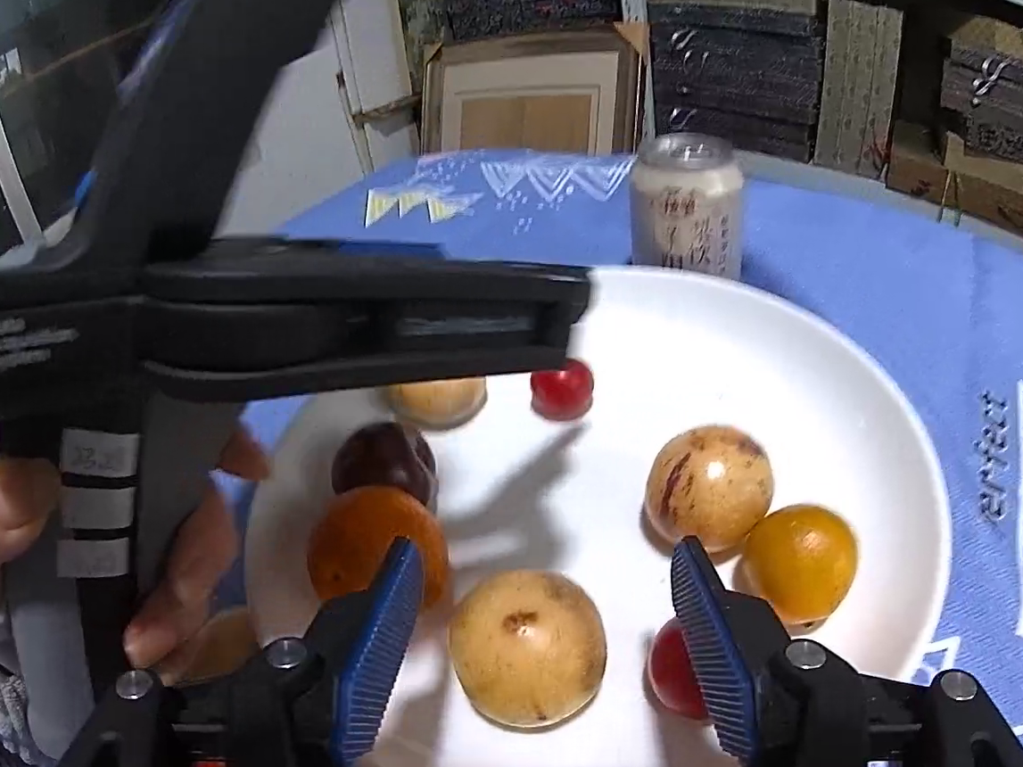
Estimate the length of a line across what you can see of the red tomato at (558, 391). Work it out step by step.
Physical size ≈ 2.6 cm
Endpoints: (532, 393), (593, 389)
Apparent size = sqrt((593 - 532)^2 + (393 - 389)^2) = 61 px
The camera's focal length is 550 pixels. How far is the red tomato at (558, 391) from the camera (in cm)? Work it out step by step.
Depth = focal length * physical size / apparent size = 550 * 2.6 / 61 = 23.4 cm
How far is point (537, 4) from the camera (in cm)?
114.9
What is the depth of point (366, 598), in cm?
9.2
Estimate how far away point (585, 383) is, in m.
0.23
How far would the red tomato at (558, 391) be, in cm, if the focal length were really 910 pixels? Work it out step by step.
Depth = focal length * physical size / apparent size = 910 * 2.6 / 61 = 38.8 cm
